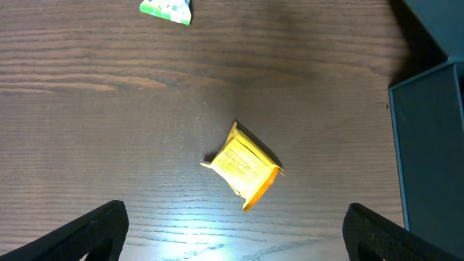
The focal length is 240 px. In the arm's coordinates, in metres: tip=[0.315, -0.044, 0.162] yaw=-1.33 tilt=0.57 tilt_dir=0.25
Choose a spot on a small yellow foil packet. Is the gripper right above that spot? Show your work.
Small yellow foil packet: at (242, 164)
Spot straight below the gripper: (233, 180)
Gap right in the picture ≈ 0.009 m
Gap up in the picture ≈ 0.016 m
Picture right, in the arm's axes = (cos(yaw), sin(yaw)) = (cos(-1.33), sin(-1.33)) = (0.238, -0.971)
Picture up, in the arm's axes = (-sin(yaw), cos(yaw)) = (0.971, 0.238)
Move = gap right * picture right + gap up * picture up = 0.009 * (0.238, -0.971) + 0.016 * (0.971, 0.238) = (0.018, -0.005) m
New position = tip + move = (0.315, -0.044) + (0.018, -0.005) = (0.333, -0.049) m
Length of the move = sqrt(0.018^2 + (-0.005)^2) = 0.019 m
Lined up (within 0.02 m)? 0.019 < 0.02, so yes
